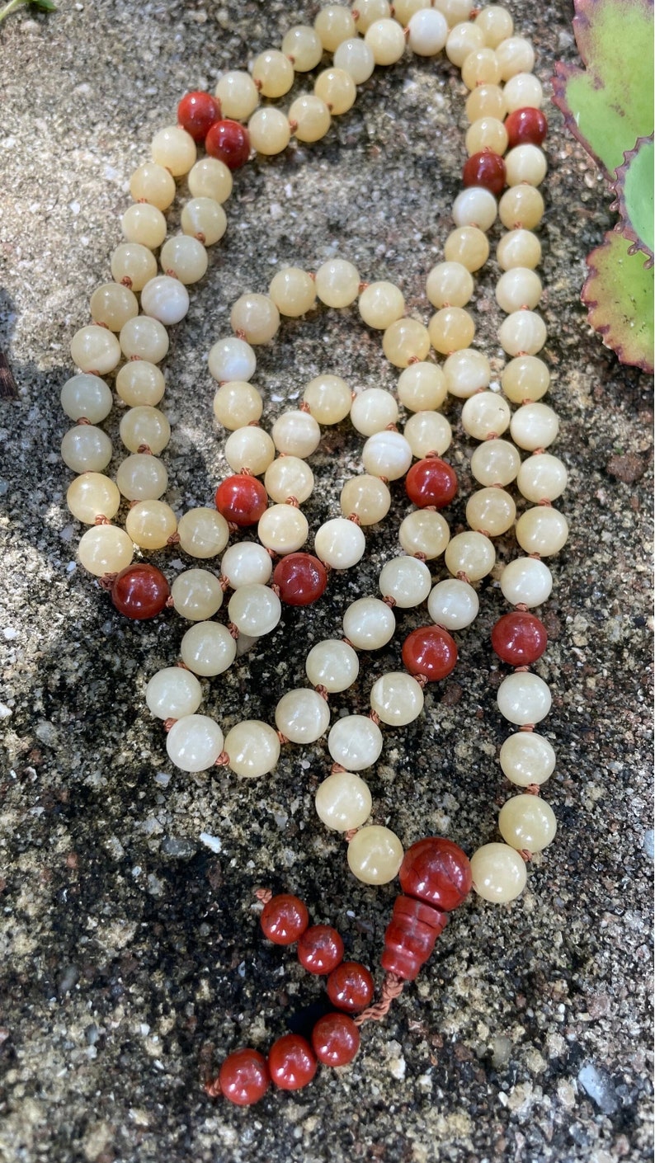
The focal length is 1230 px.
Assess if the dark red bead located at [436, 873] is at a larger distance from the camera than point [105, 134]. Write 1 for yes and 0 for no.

0

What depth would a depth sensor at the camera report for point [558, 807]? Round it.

0.20 m.

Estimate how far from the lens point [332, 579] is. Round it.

0.21 m.

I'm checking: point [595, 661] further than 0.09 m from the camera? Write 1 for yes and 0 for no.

1

